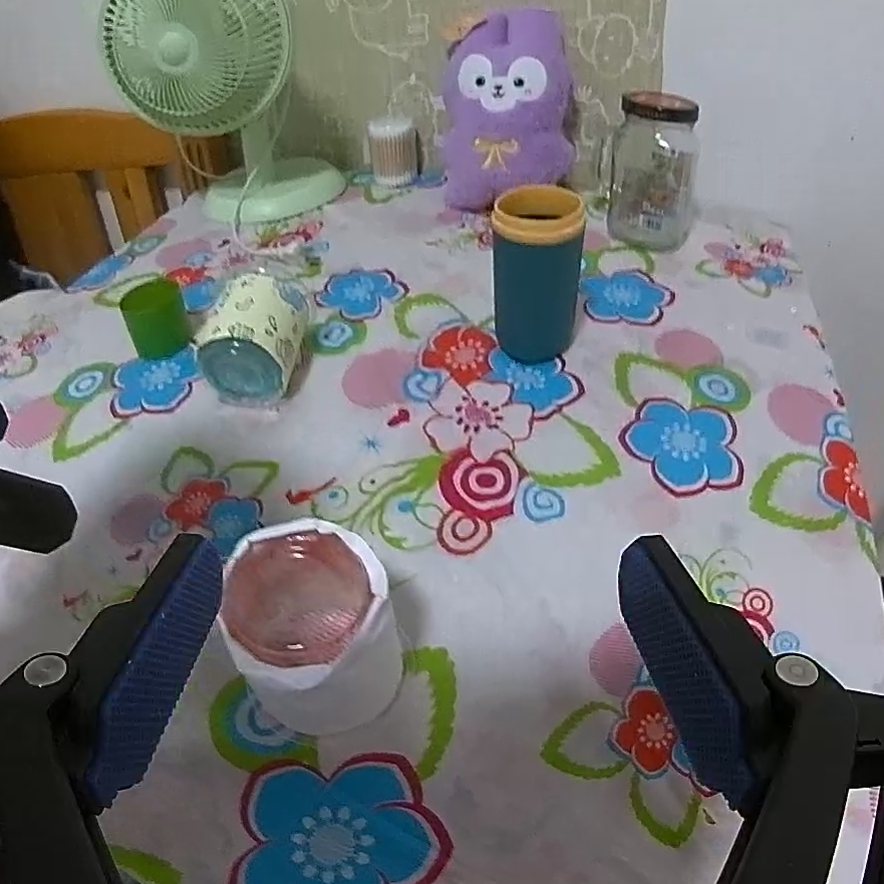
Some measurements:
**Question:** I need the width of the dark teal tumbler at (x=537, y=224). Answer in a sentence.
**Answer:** A grasp on the dark teal tumbler at (x=537, y=224) requires a jaw opening of about 0.056 meters.

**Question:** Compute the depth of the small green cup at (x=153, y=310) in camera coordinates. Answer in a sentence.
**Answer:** Looking through the camera, the small green cup at (x=153, y=310) is about 0.436 meters away.

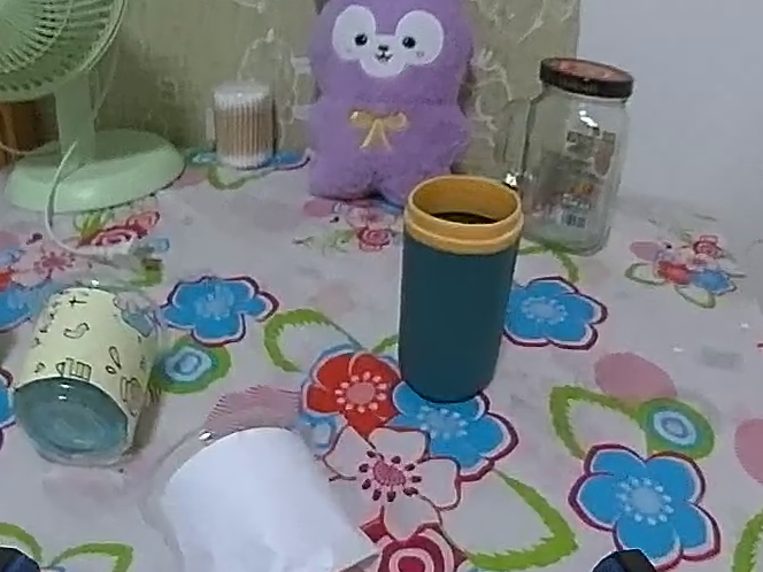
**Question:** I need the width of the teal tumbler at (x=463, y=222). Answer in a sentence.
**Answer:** A grasp on the teal tumbler at (x=463, y=222) requires a jaw opening of about 0.055 meters.

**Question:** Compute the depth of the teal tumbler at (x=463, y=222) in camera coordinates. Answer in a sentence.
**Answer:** Looking through the camera, the teal tumbler at (x=463, y=222) is about 0.355 meters away.

